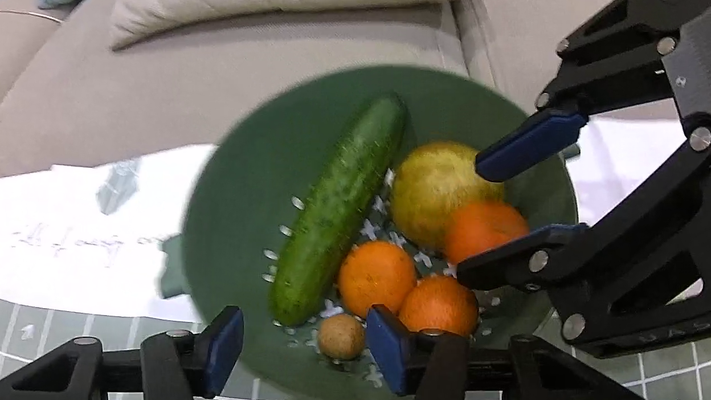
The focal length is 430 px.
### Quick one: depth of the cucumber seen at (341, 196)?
approx. 0.232 m

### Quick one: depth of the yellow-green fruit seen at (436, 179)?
approx. 0.218 m

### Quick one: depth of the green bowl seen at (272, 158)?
approx. 0.261 m

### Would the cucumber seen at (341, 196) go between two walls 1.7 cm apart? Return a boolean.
false

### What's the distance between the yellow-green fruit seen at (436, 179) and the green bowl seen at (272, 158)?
approx. 0.101 m

